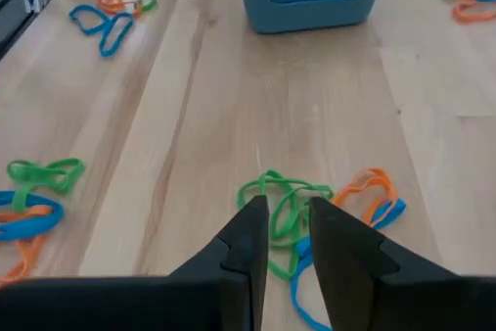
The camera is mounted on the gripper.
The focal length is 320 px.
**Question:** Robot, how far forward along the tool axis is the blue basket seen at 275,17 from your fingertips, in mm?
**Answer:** 261 mm

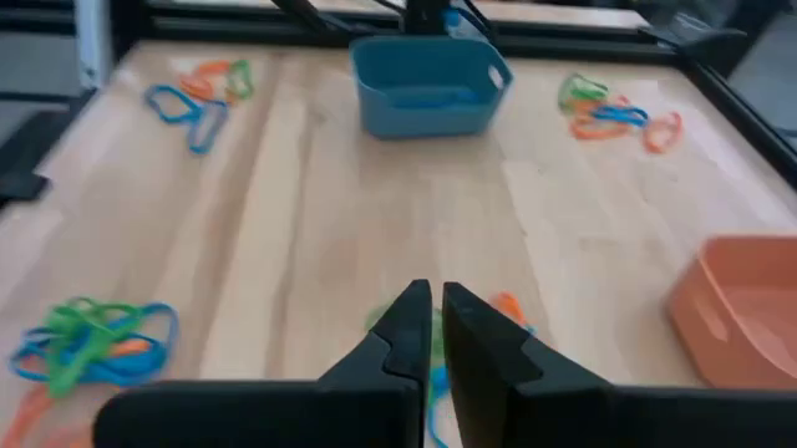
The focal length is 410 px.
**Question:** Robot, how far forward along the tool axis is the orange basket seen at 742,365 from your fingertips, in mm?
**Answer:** 97 mm

